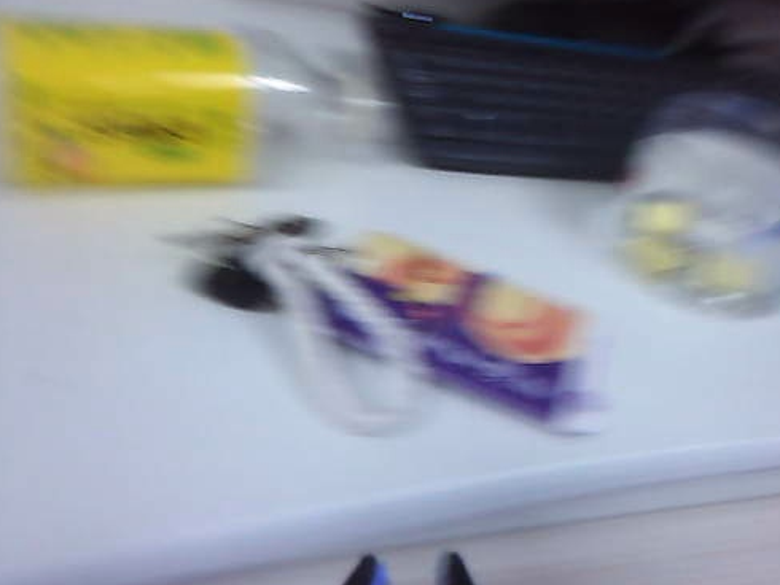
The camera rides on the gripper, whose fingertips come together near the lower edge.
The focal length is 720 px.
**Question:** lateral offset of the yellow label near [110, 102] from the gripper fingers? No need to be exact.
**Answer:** Left: 0.13 metres

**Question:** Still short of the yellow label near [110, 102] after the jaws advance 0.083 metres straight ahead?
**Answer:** Yep

